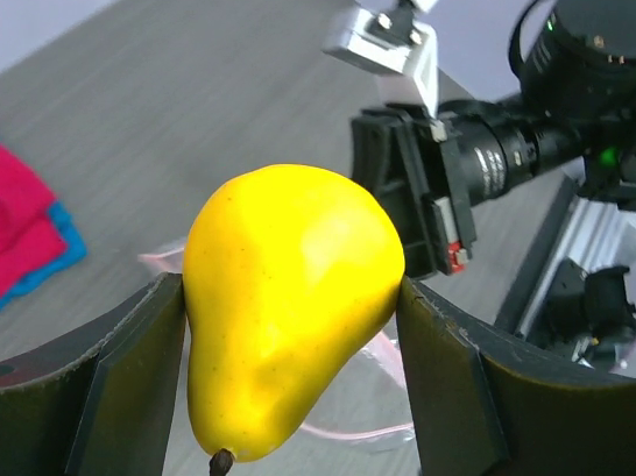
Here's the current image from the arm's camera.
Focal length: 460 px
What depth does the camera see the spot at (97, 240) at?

Depth: 20 in.

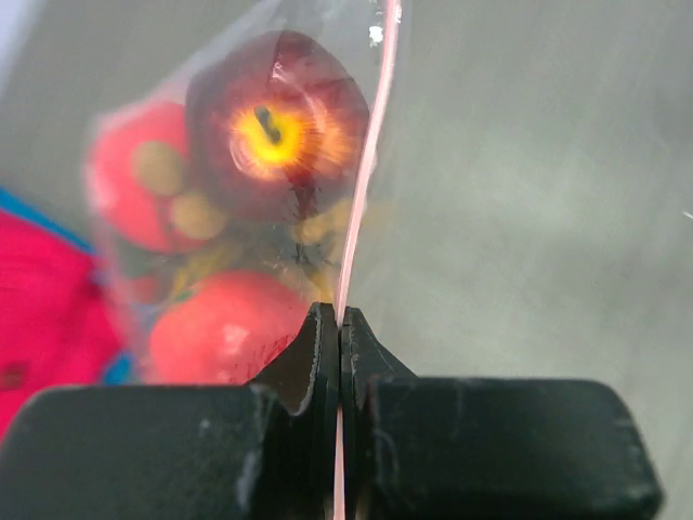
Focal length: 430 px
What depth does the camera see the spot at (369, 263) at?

Depth: 14 in.

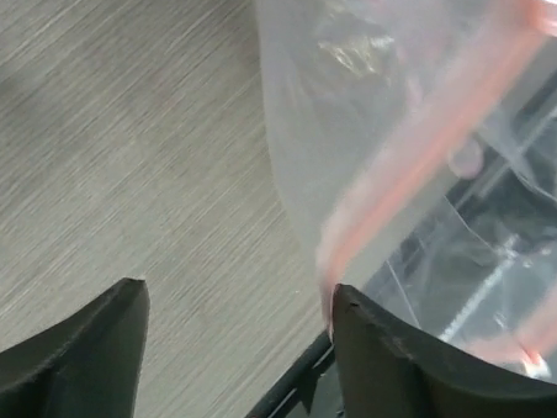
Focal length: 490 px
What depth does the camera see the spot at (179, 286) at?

Depth: 14 in.

